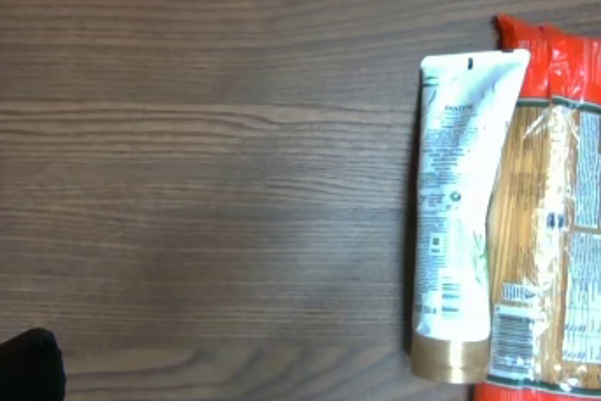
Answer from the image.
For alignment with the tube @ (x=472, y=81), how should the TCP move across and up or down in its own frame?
Shift 78 mm right and 45 mm down.
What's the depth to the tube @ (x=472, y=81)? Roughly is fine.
About 373 mm from the camera.
